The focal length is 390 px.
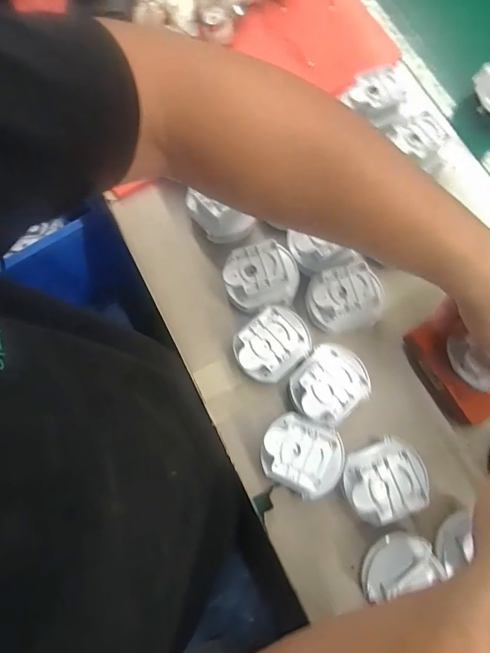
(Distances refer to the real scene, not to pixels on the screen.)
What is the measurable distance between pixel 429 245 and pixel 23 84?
0.22 metres

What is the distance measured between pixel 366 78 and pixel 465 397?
333 mm

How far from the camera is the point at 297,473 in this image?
31.6 cm

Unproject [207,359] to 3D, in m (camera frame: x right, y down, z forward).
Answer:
(-0.037, 0.033, 0.387)

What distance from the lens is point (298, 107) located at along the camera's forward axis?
20.7 cm

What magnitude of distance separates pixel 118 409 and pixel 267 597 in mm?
318

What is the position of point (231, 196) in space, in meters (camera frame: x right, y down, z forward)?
(-0.009, -0.086, 0.261)

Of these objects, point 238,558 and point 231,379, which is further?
point 238,558

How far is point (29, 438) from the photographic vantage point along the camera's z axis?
20.2 cm

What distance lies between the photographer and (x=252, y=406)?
14.89 inches

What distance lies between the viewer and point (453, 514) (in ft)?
1.11

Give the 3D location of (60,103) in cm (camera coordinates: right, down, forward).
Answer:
(-8.3, -10.0, 17.6)

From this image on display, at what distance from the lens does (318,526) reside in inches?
13.58

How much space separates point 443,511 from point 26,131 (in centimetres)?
40.4

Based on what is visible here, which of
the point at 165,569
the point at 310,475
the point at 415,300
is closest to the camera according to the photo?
the point at 165,569

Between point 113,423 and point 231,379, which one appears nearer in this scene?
point 113,423

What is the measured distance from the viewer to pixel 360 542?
13.51 inches

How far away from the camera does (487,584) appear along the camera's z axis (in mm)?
199

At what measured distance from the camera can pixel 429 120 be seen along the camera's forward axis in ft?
1.28

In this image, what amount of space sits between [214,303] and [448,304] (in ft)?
0.70

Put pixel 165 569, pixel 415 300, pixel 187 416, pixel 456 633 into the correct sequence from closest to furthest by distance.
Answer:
pixel 456 633 → pixel 165 569 → pixel 187 416 → pixel 415 300

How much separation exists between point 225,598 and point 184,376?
27.0cm

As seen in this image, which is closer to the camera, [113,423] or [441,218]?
[441,218]
